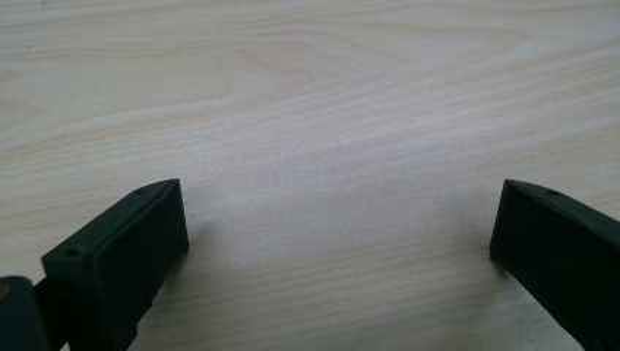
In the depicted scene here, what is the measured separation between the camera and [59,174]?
0.112 meters

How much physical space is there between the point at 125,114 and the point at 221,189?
0.052 meters

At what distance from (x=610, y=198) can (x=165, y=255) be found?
14.0 cm

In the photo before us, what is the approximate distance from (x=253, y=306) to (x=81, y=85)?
114 millimetres

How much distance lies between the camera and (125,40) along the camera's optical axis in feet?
0.460

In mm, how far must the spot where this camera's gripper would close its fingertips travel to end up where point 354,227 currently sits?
15

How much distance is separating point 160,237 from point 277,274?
37 millimetres

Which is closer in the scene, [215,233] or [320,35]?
[215,233]

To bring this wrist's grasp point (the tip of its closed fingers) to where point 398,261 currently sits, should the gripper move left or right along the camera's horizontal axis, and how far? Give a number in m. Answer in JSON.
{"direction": "right", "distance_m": 0.018}

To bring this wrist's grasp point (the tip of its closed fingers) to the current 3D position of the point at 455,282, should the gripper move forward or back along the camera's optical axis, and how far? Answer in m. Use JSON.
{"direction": "back", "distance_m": 0.018}

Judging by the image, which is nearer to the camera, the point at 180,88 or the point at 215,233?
the point at 215,233

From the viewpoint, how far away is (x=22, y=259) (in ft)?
0.329

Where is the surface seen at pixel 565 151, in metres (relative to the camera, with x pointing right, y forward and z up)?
(0.092, 0.114, 0.009)

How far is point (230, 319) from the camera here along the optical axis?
9.2cm

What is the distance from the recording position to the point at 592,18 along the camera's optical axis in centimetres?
14.3

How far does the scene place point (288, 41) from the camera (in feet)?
0.454

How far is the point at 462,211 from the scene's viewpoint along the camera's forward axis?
10.5cm

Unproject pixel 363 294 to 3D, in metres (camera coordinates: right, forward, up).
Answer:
(0.016, 0.094, -0.035)

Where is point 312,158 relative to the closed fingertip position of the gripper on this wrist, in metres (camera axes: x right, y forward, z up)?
(-0.009, 0.000, 0.014)

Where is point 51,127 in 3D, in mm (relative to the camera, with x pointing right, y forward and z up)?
(-99, 121, 18)

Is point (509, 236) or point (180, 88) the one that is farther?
point (180, 88)

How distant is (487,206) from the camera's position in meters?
0.105

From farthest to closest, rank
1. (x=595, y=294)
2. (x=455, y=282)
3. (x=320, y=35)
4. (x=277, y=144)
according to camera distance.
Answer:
(x=320, y=35), (x=277, y=144), (x=455, y=282), (x=595, y=294)

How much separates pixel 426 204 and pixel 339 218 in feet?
0.097

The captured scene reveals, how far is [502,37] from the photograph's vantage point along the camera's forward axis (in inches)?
5.45

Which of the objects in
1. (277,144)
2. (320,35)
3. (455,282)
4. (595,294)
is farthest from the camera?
(320,35)

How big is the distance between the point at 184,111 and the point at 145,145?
0.064ft
